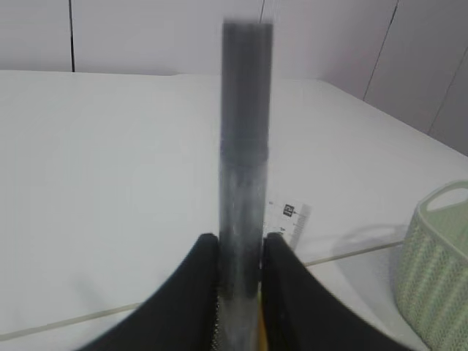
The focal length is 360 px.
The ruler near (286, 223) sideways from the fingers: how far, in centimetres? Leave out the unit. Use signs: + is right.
+2.1
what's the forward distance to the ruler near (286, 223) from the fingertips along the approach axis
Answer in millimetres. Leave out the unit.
44
